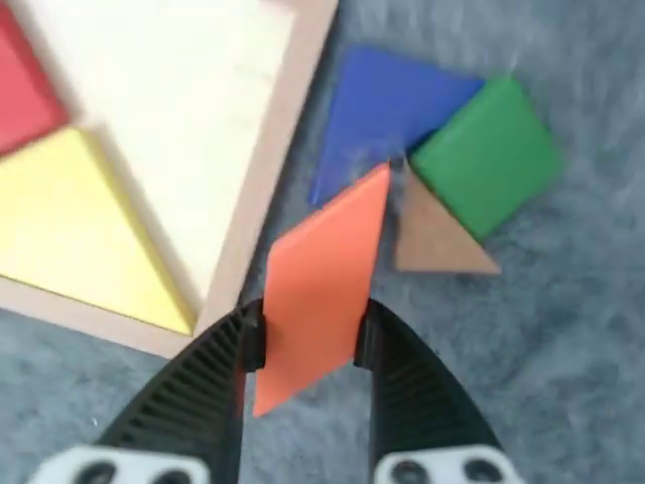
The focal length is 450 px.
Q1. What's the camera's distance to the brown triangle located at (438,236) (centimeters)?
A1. 14.3 cm, roughly.

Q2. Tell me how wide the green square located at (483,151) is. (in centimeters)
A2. I'd say 3.7 cm.

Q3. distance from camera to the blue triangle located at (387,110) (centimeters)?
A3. 13.4 cm or so.

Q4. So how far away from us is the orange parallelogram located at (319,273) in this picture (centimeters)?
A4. Maybe 11.9 cm.

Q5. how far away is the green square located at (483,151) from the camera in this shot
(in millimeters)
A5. The green square located at (483,151) sits about 135 mm away.

